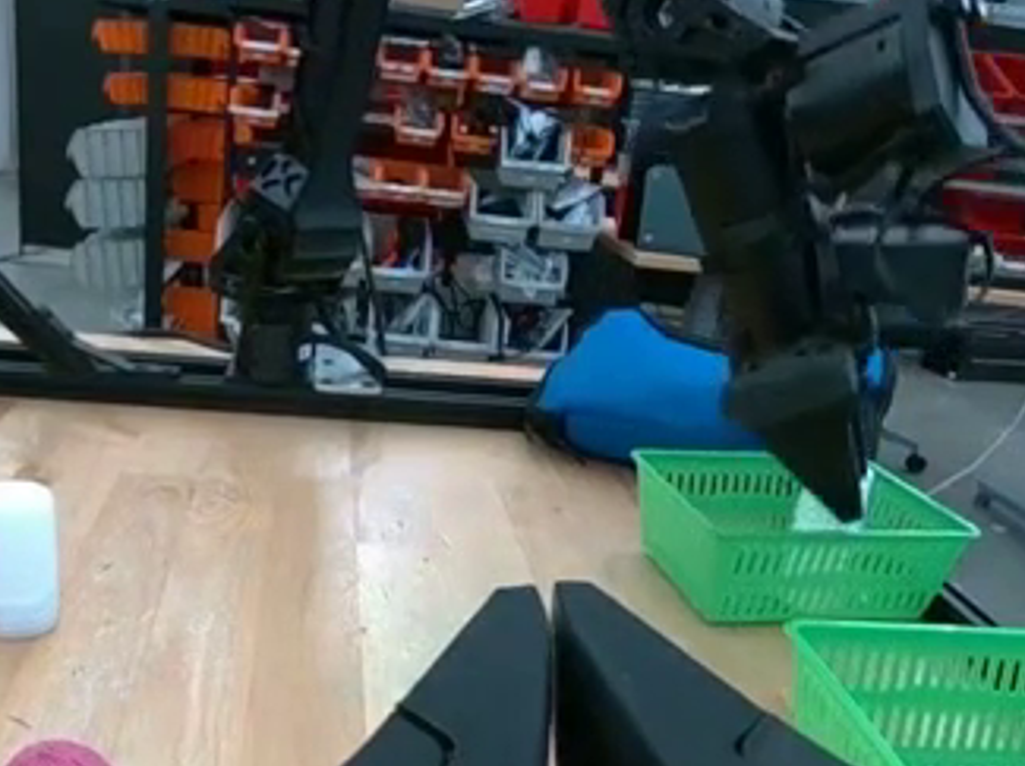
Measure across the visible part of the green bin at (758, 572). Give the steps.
True span ≈ 16.6 cm
Edges: (641, 537), (976, 537)
Span in pixels = 976 - 641 = 335 px
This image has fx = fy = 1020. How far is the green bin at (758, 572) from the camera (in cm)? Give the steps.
Depth = focal length · true span / span in pixels = 1020 · 16.6 / 335 = 50.5 cm
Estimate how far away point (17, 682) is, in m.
0.405
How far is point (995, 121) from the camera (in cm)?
42.9
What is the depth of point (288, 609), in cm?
48.5
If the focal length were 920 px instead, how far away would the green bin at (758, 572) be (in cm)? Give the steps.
Depth = focal length · true span / span in pixels = 920 · 16.6 / 335 = 45.6 cm
